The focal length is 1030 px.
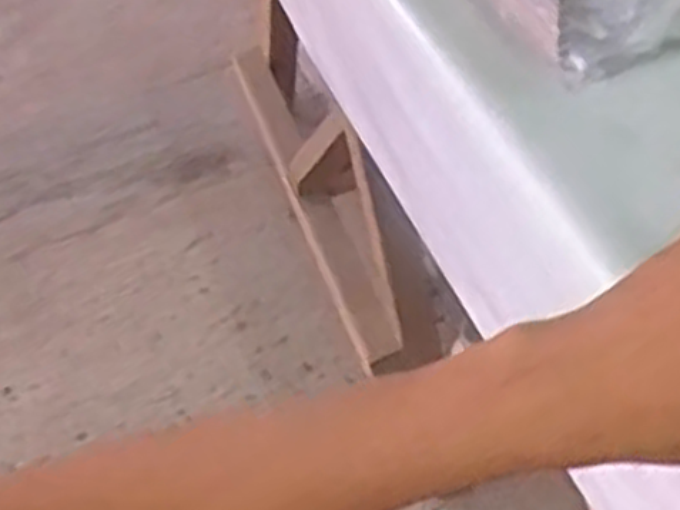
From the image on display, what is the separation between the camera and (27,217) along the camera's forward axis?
1.518 metres

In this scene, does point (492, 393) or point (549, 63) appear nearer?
point (492, 393)

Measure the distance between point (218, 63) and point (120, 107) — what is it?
17.1 centimetres

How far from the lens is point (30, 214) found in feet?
5.000

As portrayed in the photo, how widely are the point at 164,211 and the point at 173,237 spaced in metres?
0.049

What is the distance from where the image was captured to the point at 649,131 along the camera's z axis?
58.4cm

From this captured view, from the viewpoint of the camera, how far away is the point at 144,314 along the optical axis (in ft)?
4.725

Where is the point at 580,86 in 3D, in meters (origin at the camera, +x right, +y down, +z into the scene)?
(0.140, -0.098, 0.585)

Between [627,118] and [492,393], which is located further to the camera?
[627,118]

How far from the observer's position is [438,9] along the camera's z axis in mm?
663

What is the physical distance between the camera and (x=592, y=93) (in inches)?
23.03

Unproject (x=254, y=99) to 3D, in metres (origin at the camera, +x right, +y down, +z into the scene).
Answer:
(-0.122, -0.225, 1.468)

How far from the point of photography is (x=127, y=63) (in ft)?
5.566

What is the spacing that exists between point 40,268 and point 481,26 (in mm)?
1000

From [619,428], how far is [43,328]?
4.028ft

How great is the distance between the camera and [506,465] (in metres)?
0.314

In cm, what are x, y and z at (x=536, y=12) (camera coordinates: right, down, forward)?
(11.3, -13.9, 57.3)

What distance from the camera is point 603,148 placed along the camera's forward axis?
59.4 cm

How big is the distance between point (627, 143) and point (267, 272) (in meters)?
0.885

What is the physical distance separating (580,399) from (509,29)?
349mm
